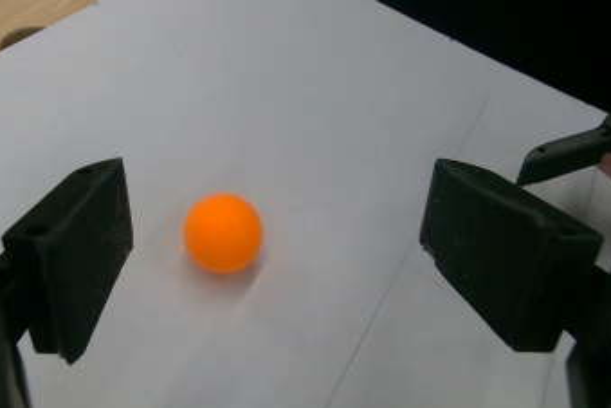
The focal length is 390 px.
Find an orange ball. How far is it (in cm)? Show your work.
Pixel: (224, 224)
Edges: (223, 194), (223, 273)
Size in the image = 273 − 194 = 79 px
Physical size ≈ 3.8 cm
Depth = focal length × physical size / size in the image = 390 × 3.8 / 79 = 18.8 cm
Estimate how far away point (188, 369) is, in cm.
18.2
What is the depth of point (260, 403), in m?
0.18
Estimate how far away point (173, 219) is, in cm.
22.3
